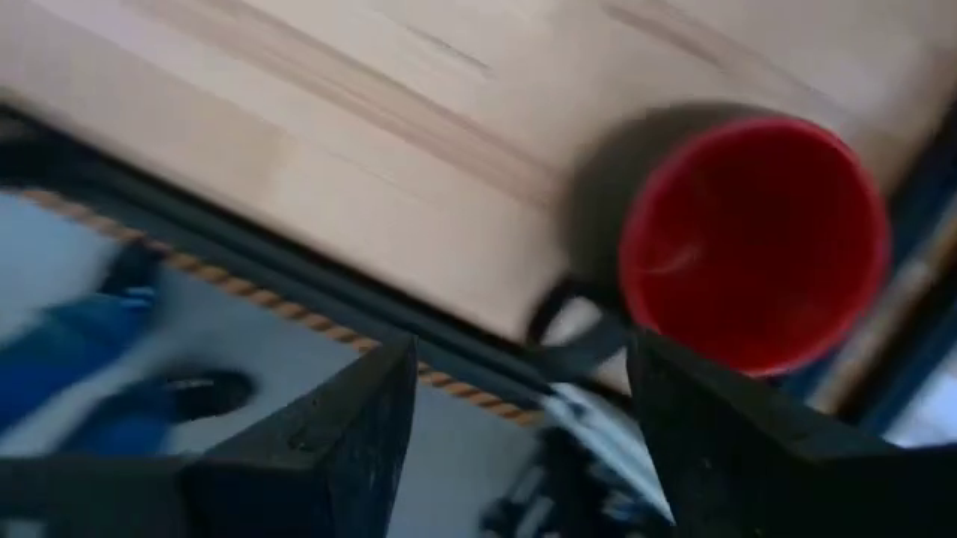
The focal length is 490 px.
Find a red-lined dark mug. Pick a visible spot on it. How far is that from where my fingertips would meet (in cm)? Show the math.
Where the fingertips would meet: pixel (524, 351), depth ≈ 10.9 cm
Red-lined dark mug: pixel (725, 217), depth ≈ 24.5 cm
Ahead = object depth − fingertip depth = 24.5 − 10.9 = 13.6 cm
Right of the fingertips ≈ 11.6 cm
Down from the fingertips ≈ -4.4 cm
Straight-line distance = √(ahead² + right² + down²) = √(13.6² + 11.6² + (-4.4)²) = 18.4 cm
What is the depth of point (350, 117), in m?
0.25
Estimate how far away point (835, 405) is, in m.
0.27
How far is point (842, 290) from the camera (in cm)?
16.1
